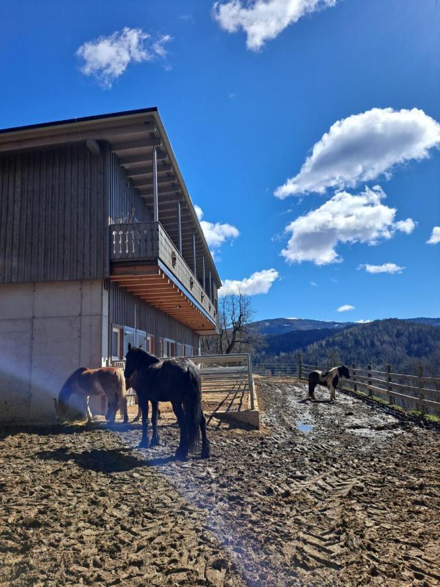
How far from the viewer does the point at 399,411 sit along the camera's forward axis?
1366 centimetres

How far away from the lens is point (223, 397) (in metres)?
14.5

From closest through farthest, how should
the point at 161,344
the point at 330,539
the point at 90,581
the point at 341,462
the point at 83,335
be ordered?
the point at 90,581
the point at 330,539
the point at 341,462
the point at 83,335
the point at 161,344

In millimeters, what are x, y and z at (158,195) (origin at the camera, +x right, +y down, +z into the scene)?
(-2789, -4436, 17688)

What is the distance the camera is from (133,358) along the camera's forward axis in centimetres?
796

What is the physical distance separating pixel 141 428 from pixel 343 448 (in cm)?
451

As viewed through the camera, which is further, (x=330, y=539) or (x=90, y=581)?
(x=330, y=539)

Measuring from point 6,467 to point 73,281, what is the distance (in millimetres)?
7170

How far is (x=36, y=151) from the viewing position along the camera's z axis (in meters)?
12.9

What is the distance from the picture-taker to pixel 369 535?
357 centimetres

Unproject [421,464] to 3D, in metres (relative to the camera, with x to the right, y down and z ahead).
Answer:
(3.28, 2.78, 6.33)

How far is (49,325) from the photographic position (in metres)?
12.1

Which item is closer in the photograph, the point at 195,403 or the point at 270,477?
the point at 270,477

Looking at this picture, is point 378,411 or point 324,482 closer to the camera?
point 324,482

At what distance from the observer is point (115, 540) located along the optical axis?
11.2 ft

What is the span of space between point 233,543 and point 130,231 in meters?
9.97

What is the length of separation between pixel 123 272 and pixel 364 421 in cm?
841

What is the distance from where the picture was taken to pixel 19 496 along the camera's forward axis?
14.8 feet

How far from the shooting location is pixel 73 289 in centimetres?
1214

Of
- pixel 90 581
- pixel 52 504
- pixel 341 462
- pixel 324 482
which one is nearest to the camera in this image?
pixel 90 581

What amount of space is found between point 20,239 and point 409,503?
493 inches

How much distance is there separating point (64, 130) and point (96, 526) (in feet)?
38.5

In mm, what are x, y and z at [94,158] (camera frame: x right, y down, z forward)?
(-4089, -4398, 12695)
